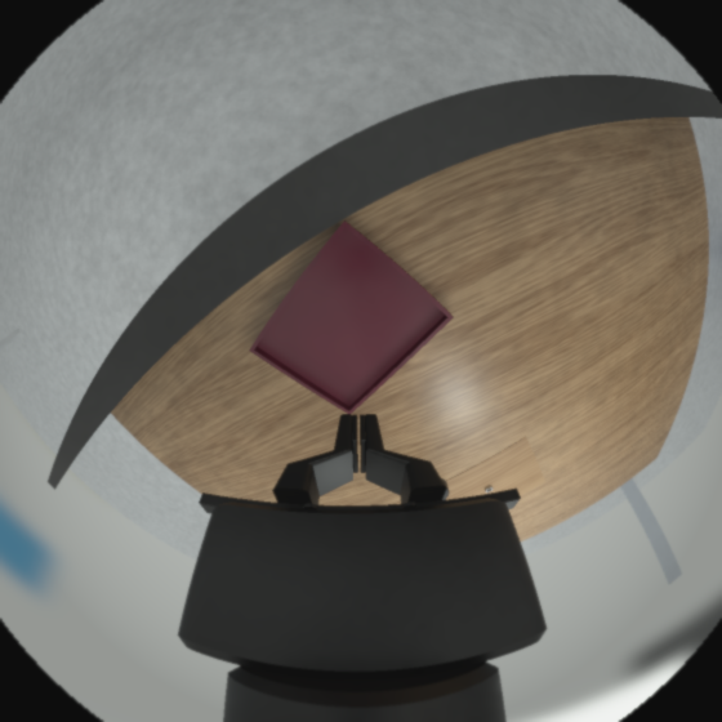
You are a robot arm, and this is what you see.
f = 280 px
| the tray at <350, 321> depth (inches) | 12.1 |
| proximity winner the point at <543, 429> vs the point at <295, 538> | point at <295, 538> |
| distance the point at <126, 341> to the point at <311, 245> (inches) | 8.5 |
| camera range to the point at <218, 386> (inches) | 14.0 |
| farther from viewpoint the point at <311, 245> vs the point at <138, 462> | point at <138, 462> |
